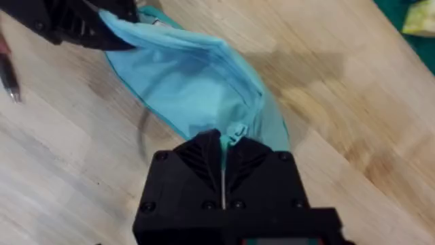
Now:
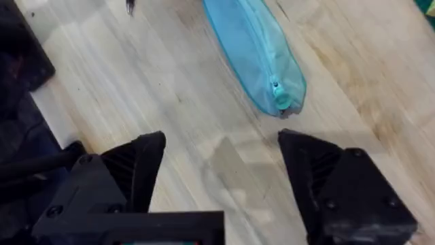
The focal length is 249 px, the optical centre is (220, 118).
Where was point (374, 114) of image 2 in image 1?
[363, 157]
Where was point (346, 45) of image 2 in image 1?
[319, 86]
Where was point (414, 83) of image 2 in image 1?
[400, 114]
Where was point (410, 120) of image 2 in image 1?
[401, 154]
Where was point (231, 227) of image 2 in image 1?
out of view
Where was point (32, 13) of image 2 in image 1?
out of view
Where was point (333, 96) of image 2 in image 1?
[316, 148]
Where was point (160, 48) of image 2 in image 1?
[81, 138]
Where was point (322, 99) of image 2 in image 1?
[304, 154]
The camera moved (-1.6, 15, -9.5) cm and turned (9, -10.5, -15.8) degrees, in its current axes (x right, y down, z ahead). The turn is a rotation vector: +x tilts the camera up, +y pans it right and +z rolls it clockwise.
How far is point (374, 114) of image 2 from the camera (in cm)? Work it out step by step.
Match in image 1: (363, 157)
Lens distortion: small
Corrected for the turn = (363, 157) rotated by (-9, 10.5, 15.8) degrees = (416, 259)
Parallax in y = 259 - 114 = 145 px
Pixels from centre = 259 - 118 = 141 px
Depth = (focal length × move down - pixels from centre × move ahead) / parallax = (249 × 15 - 141 × (-9.5)) / 145 = (3735 - (-1339.5)) / 145 = 5074.5 / 145 = 35.0 cm
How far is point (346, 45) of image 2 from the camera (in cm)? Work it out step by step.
Match in image 1: (319, 86)
Lens distortion: small
Corrected for the turn = (319, 86) rotated by (-9, 10.5, 15.8) degrees = (376, 161)
Parallax in y = 161 - 45 = 116 px
Pixels from centre = 161 - 118 = 43 px
Depth = (focal length × move down - pixels from centre × move ahead) / parallax = (249 × 15 - 43 × (-9.5)) / 116 = (3735 - (-408.5)) / 116 = 4143.5 / 116 = 35.7 cm
